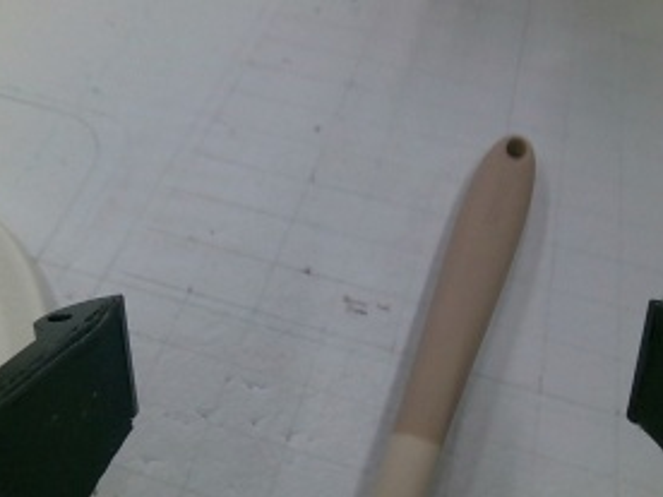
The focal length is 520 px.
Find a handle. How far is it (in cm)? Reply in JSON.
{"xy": [496, 200], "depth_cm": 17.9}
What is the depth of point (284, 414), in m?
0.16
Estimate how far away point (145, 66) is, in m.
0.23
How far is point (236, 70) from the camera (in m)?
0.23
